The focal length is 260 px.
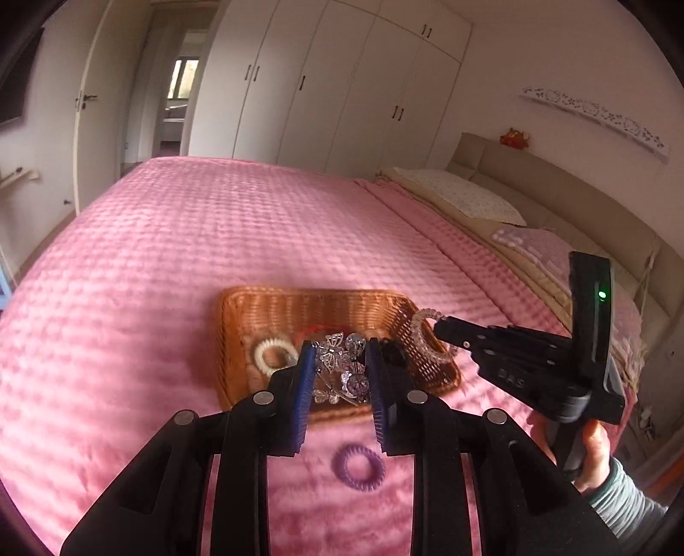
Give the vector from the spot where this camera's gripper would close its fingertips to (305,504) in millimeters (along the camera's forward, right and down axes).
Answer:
(49, -34, 171)

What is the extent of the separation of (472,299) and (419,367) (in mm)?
379

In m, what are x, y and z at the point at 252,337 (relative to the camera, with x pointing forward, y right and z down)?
(0.326, -0.116, 0.071)

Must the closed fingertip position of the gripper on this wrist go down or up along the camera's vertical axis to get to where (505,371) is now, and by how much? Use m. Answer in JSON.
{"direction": "down", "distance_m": 0.019}

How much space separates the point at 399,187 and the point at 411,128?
3.696 ft

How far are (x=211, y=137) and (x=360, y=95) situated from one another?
1.195 metres

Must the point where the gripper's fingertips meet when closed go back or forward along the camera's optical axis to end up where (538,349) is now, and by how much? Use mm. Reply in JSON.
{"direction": "forward", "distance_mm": 39}

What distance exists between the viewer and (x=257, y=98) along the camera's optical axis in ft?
4.863

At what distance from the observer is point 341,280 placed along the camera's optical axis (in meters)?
0.513

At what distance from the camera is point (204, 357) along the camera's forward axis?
0.278 metres

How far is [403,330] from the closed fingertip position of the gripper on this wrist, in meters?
0.288

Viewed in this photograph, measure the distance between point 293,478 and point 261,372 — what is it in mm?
126

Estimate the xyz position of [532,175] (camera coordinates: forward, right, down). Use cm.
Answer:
(117.6, 114.1, -64.9)

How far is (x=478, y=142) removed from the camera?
1.499 metres

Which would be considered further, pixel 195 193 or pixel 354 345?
pixel 195 193

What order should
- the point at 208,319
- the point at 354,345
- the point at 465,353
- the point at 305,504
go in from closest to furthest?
the point at 354,345, the point at 305,504, the point at 208,319, the point at 465,353

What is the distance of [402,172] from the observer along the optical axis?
145.2 centimetres

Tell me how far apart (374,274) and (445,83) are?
7.843ft

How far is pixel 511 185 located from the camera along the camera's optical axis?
1.317 meters

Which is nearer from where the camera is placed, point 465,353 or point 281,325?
point 281,325

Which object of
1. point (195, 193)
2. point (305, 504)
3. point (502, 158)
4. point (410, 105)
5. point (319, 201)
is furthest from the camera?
point (410, 105)

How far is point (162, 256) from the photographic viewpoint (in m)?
0.396

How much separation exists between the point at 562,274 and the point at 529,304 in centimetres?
17.7

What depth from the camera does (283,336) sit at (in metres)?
0.345

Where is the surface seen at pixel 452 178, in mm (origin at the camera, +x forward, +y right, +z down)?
(1275, 604, -572)

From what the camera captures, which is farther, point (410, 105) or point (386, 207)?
point (410, 105)

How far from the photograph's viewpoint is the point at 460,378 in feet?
0.987
